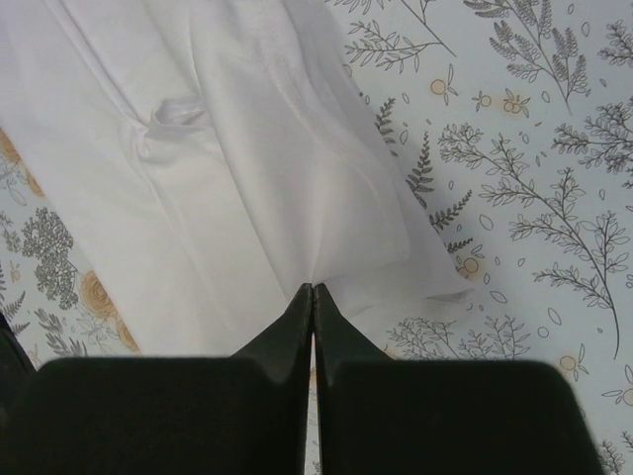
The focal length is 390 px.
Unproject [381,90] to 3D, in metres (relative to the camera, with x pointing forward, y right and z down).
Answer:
(0.232, 0.039, -0.091)

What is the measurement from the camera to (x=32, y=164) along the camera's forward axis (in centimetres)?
31.2

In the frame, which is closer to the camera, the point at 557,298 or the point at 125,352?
the point at 557,298

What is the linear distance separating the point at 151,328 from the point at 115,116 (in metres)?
0.162

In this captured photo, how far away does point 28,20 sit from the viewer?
295 millimetres

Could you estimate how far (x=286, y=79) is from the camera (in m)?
0.233

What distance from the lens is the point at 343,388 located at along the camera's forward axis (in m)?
0.037

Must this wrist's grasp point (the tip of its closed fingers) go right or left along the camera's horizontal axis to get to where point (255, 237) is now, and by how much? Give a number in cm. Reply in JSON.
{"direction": "left", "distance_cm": 4.0}

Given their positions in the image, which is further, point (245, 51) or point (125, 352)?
point (125, 352)

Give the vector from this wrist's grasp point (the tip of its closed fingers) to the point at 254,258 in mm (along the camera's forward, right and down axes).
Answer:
(119, -42, -7)

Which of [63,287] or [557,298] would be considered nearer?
[557,298]

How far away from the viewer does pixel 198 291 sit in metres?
0.285

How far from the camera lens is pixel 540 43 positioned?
0.207m

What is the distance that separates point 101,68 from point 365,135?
204mm

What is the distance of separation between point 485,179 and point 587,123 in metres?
0.058

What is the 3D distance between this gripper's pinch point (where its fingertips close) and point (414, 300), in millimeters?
114

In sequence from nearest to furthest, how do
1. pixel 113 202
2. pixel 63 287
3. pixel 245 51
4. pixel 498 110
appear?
pixel 498 110, pixel 245 51, pixel 113 202, pixel 63 287

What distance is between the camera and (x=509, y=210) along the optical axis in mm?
222

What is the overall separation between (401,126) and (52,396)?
228mm

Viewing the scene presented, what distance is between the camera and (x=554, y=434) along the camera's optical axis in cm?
3.0

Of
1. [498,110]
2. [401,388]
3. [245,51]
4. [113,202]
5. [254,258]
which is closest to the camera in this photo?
[401,388]

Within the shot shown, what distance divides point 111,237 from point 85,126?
8.6cm

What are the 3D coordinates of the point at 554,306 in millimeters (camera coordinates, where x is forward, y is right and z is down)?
(222, 137, 37)

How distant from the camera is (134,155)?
284 mm

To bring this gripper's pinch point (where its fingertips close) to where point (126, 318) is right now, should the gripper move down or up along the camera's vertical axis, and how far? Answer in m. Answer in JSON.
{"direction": "down", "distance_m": 0.041}

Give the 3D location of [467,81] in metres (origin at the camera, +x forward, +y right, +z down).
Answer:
(0.219, 0.085, -0.091)

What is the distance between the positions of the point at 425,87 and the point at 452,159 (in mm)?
45
